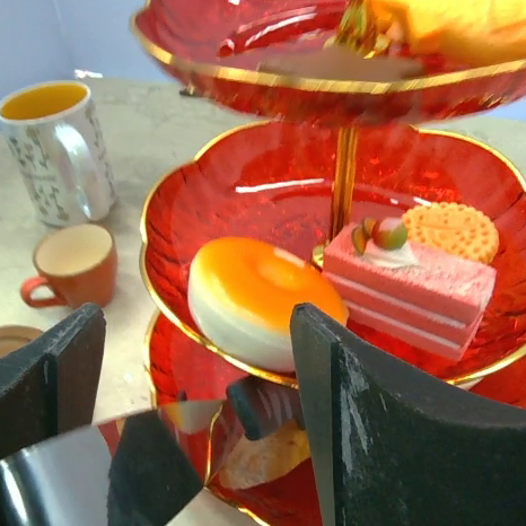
**Question:** To push the mug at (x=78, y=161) toward the pastry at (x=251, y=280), which side of the mug does my hand go on, left or right, from the camera's view?
**Answer:** Left

**Question:** If the wrist camera were aimed at the pastry, which way should it pan to aim at the mug, right or left?
**Answer:** Left

**Question:** To make the mug as far from the camera as the pastry, which way would the mug need to move, away from the camera or toward the camera?
**Answer:** Toward the camera

